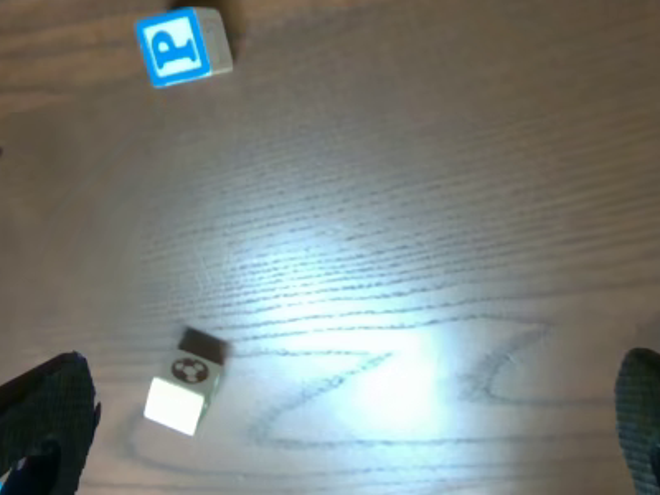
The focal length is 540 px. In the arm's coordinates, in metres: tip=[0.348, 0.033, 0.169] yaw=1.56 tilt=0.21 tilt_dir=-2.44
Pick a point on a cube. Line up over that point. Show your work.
Cube: at (183, 47)
Spot straight below the gripper: (399, 169)
Gap right in the image ≈ -0.095 m
Gap up in the image ≈ 0.058 m
Image right, in the arm's axes = (cos(yaw), sin(yaw)) = (cos(1.56), sin(1.56)) = (0.011, 1.000)
Image up, in the arm's axes = (-sin(yaw), cos(yaw)) = (-1.000, 0.011)
Move = gap right × image right + gap up × image up = -0.095 × (0.011, 1.000) + 0.058 × (-1.000, 0.011) = (-0.059, -0.094) m
Target = tip + move = (0.348, 0.033) + (-0.059, -0.094) = (0.289, -0.061) m
Length of the move = √((-0.059)² + (-0.094)²) = 0.111 m
Lined up already (within 0.02 m)? 0.111 ≥ 0.02, so no
